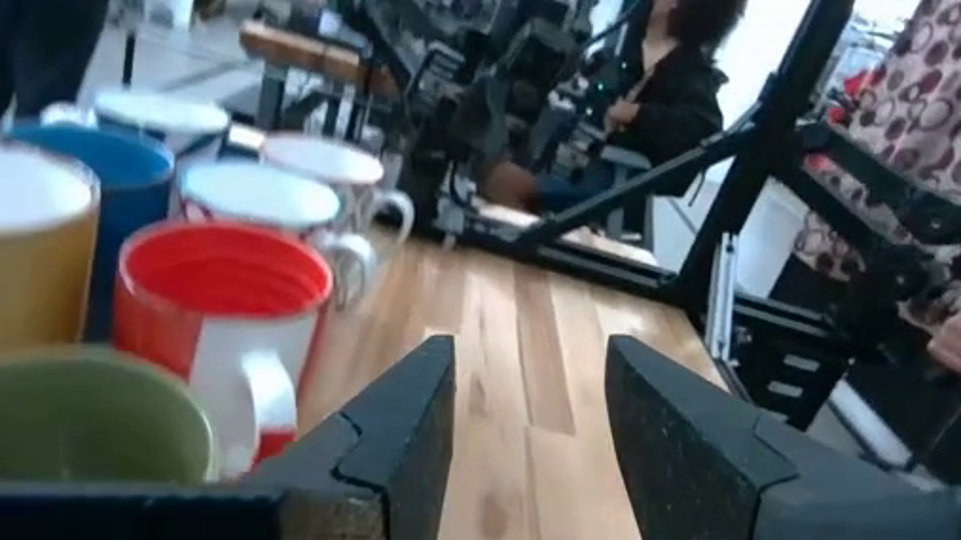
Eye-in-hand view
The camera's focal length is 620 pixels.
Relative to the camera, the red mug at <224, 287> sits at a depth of 28 centimeters.
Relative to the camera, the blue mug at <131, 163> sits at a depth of 35 centimeters.
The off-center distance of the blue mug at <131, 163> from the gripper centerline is 21 centimeters to the left.
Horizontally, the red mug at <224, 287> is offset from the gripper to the left.
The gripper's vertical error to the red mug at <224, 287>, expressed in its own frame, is 5 centimeters down.
